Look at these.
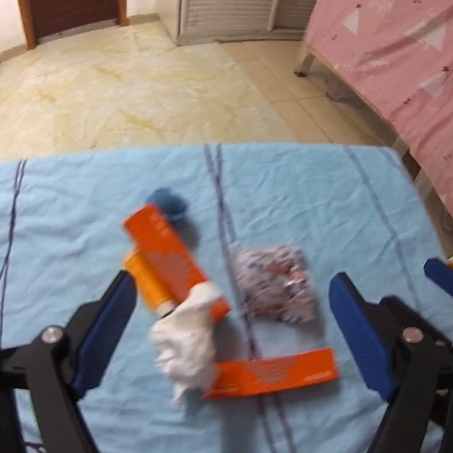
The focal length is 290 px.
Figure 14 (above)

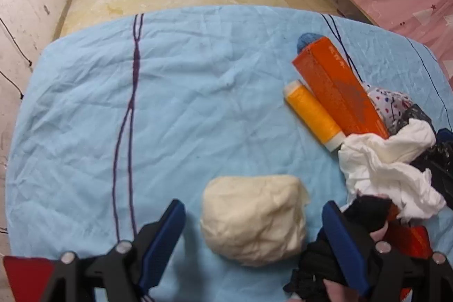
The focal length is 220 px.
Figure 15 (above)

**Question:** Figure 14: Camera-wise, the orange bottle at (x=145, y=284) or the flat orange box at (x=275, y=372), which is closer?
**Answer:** The flat orange box

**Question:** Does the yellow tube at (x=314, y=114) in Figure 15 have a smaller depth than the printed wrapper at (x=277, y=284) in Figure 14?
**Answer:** Yes

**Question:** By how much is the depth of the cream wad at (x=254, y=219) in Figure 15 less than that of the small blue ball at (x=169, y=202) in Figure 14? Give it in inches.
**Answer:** 4.8 in

